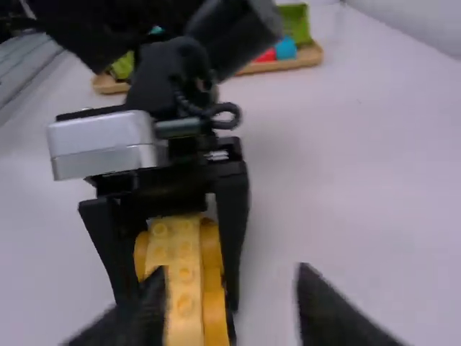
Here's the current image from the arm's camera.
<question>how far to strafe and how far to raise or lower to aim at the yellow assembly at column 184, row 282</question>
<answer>2.7 cm left and 4.5 cm down</answer>
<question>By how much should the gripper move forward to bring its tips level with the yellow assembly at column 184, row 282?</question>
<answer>4.2 cm</answer>
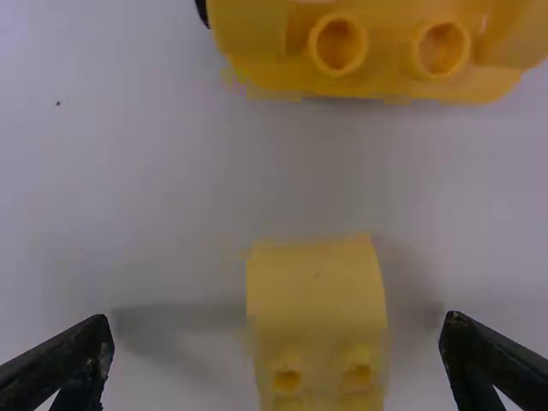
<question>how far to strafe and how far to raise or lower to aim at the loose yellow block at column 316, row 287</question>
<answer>0.8 cm right and 2.5 cm up</answer>
